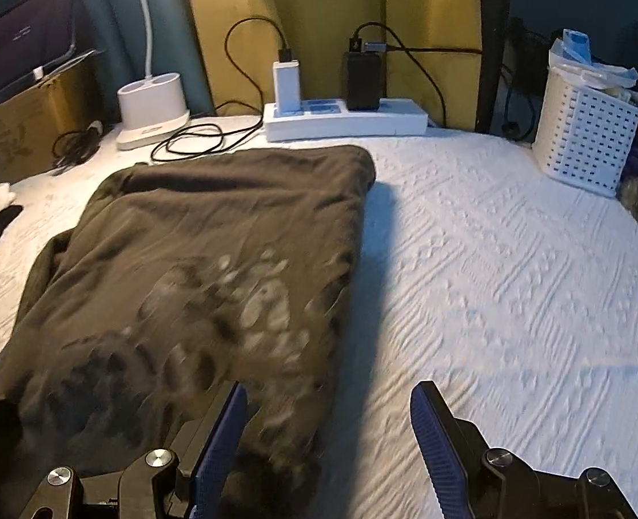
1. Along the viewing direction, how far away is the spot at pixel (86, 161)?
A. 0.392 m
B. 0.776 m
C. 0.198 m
A
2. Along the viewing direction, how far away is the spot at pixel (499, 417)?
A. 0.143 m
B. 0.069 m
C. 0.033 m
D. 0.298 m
A
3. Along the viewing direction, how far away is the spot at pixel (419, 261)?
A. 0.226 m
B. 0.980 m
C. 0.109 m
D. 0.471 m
A
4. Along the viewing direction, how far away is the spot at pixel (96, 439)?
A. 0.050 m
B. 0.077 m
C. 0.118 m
C
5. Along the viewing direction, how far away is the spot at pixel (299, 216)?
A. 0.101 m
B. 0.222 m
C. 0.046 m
B
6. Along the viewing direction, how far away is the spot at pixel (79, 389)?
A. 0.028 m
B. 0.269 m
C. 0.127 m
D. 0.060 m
C
